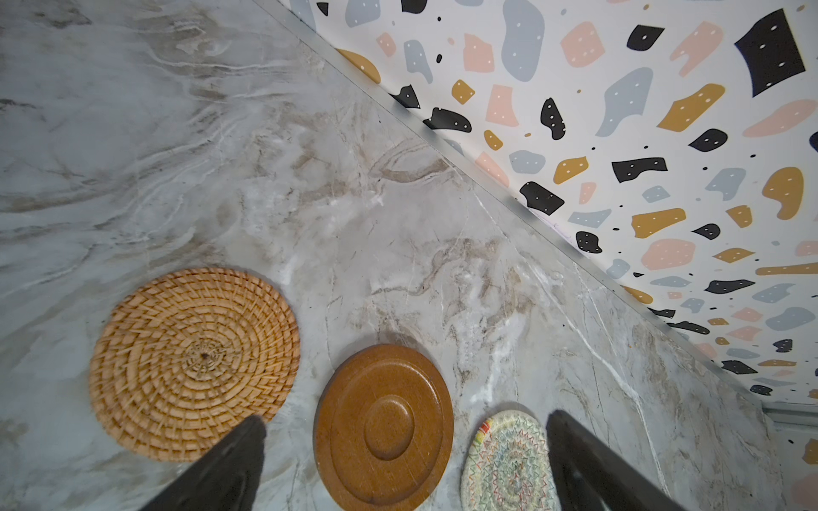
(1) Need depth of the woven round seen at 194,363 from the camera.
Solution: 0.17 metres
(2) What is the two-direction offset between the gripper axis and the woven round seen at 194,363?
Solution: 0.12 metres to the left / 0.04 metres down
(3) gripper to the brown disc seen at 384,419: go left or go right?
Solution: left
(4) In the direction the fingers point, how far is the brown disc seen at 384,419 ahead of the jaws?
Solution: 0.08 metres
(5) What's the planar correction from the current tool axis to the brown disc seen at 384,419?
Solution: 0.01 metres to the left / 0.10 metres down
